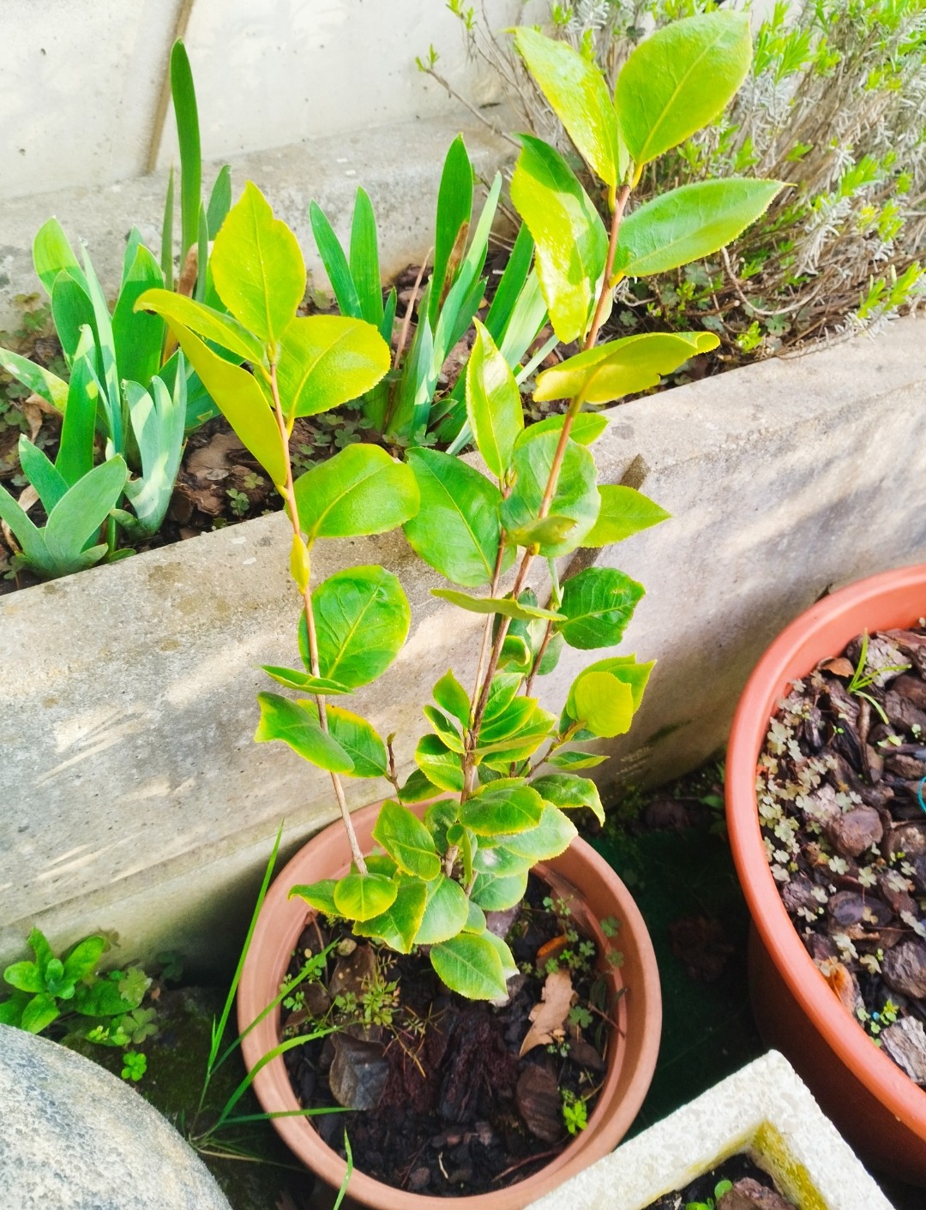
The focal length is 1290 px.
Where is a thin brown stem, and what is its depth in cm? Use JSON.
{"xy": [310, 613], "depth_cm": 67.8}
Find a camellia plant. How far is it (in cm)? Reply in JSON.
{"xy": [471, 506], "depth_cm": 68.5}
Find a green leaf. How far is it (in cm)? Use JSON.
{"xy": [559, 236], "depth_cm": 57.5}
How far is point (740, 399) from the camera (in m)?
1.015
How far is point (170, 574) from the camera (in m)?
0.828
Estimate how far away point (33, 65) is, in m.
1.025
